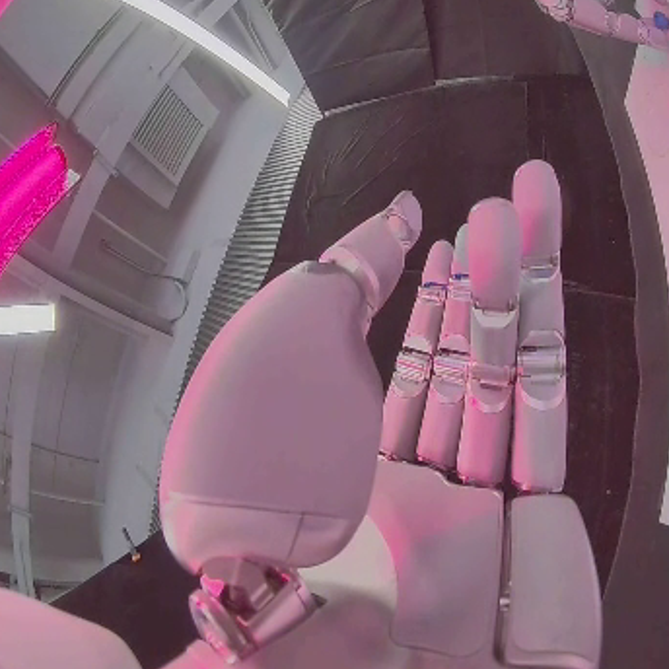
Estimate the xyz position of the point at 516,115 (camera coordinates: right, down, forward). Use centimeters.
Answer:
(65.8, -64.1, 68.0)

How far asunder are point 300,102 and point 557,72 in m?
1.511

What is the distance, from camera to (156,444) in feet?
4.499

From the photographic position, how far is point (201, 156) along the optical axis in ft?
5.217

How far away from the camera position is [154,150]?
1348mm

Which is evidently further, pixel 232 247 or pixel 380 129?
pixel 232 247

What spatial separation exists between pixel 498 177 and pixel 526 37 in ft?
1.850

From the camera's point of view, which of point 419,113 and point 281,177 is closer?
point 419,113

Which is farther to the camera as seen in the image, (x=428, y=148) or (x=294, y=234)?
(x=294, y=234)

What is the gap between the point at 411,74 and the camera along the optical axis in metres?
0.922

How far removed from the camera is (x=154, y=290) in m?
1.514

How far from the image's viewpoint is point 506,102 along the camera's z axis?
2.327ft

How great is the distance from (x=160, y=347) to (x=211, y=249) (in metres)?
0.583

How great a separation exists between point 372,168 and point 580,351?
0.890 m

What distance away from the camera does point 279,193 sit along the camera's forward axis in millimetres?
1286

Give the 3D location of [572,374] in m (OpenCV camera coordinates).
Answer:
(0.586, 0.094, 0.484)

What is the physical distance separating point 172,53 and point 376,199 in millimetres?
1508

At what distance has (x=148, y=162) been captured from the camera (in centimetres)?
135.7

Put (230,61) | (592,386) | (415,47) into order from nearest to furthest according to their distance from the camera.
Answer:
(592,386) → (415,47) → (230,61)

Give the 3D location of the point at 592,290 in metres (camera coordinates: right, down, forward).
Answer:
(0.672, -0.078, 0.476)

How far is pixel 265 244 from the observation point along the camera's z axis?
4.039 feet

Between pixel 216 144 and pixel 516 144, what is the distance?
1877mm

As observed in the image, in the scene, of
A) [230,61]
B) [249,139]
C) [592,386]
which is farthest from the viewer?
[249,139]
